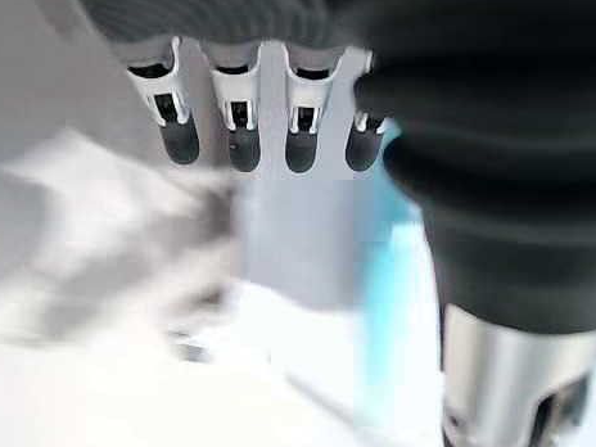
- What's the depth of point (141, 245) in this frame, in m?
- Roughly 0.609 m.
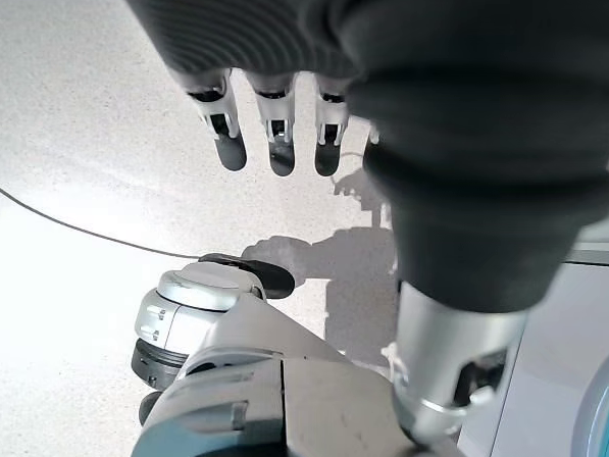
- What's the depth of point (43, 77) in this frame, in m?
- Roughly 0.567 m.
